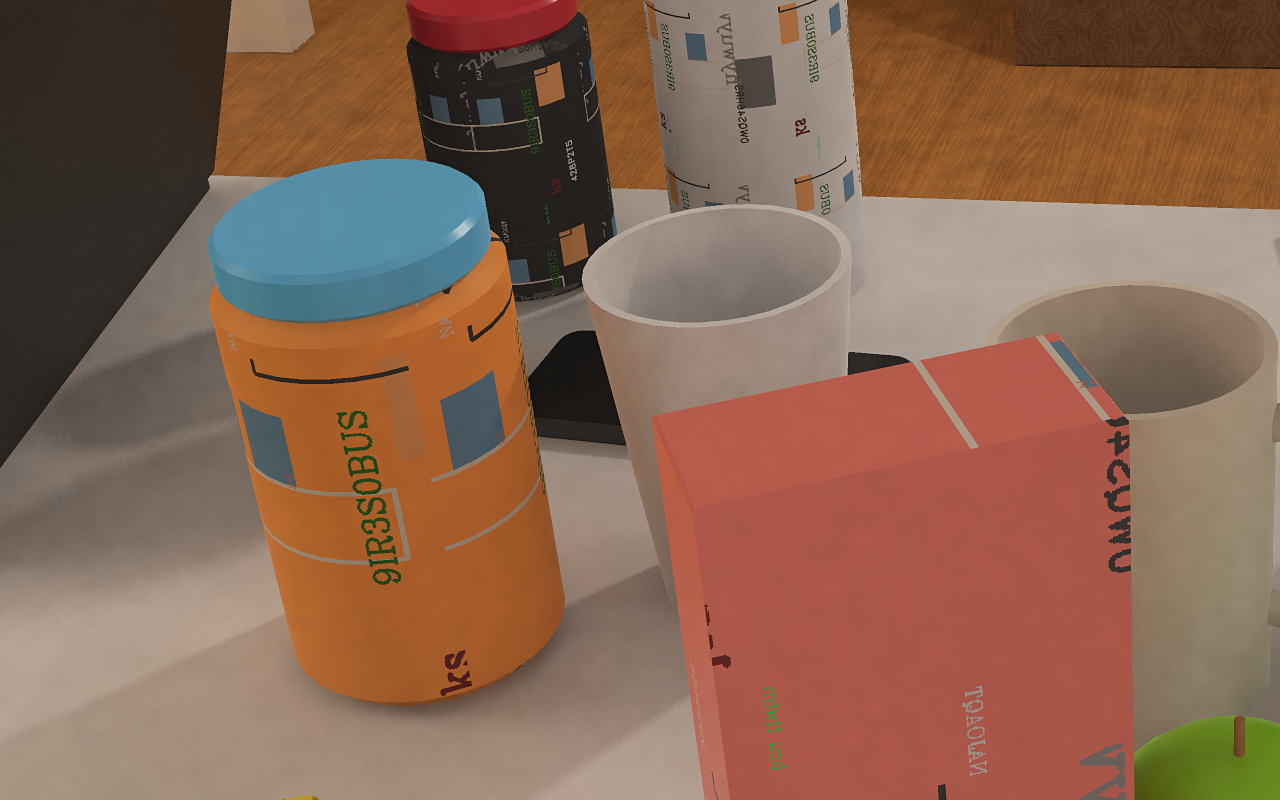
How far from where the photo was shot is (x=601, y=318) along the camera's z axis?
25.00 inches

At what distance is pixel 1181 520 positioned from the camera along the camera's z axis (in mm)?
572

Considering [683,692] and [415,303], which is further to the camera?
[683,692]

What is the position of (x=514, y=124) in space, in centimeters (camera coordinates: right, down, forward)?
(-4.9, -10.7, 85.1)

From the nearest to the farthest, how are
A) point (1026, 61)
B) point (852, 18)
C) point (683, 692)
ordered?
point (683, 692), point (1026, 61), point (852, 18)

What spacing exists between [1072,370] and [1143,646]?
16.1 centimetres

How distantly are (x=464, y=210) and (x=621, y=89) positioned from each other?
251.6cm

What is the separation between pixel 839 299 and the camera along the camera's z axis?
2.075ft

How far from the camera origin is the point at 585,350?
835mm

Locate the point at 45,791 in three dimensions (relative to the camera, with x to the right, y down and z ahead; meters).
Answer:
(-0.177, 0.116, 0.653)

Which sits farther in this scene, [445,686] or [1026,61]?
[1026,61]

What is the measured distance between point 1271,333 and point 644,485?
0.19 metres

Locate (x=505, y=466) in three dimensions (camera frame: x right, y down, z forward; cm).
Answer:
(-3.9, 1.9, 64.1)

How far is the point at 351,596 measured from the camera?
0.64 metres

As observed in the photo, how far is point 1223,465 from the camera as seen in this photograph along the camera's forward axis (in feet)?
1.86

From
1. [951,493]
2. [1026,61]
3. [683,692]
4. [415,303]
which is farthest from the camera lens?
[1026,61]

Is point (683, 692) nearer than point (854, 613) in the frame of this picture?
No

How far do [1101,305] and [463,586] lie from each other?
0.20 metres

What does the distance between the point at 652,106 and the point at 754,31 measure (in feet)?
7.41

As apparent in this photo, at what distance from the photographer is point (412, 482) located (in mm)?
623

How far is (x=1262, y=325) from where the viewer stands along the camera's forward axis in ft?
1.94

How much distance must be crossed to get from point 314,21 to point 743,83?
9.249 ft

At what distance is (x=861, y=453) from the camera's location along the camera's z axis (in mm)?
437
